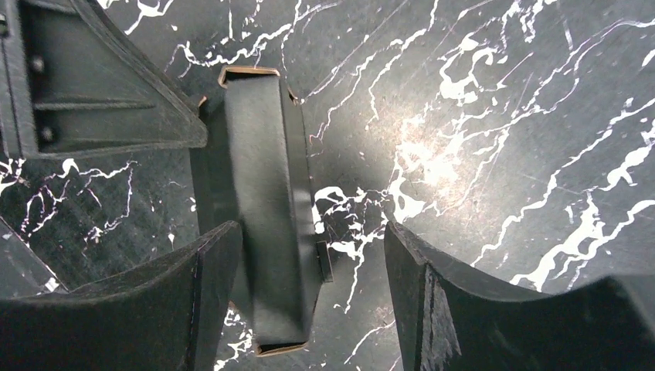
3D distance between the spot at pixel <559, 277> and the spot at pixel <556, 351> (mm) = 221
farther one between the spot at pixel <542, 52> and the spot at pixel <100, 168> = spot at pixel <100, 168>
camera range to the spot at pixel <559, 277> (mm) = 222
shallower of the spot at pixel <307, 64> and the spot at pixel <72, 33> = spot at pixel <72, 33>
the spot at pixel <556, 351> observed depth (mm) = 44
